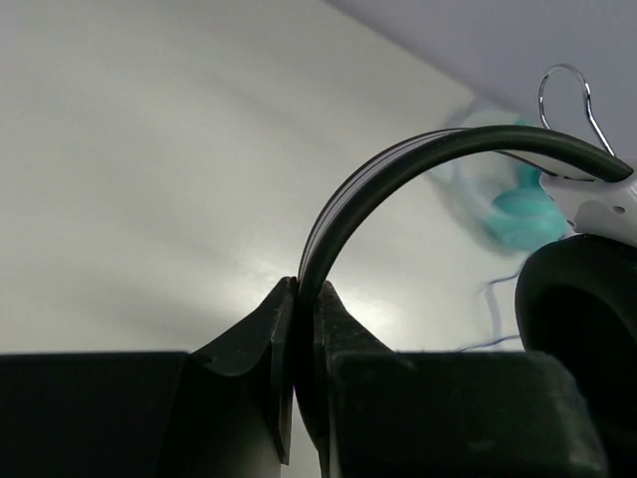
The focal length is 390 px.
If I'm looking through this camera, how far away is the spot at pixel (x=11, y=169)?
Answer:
31.3 cm
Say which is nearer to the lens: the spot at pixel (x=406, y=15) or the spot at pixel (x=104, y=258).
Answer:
The spot at pixel (x=104, y=258)
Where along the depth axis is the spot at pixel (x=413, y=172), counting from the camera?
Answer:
11.3 cm
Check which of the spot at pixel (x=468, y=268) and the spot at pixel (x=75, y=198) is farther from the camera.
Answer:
The spot at pixel (x=468, y=268)
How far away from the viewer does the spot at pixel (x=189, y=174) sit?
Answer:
36.7 cm
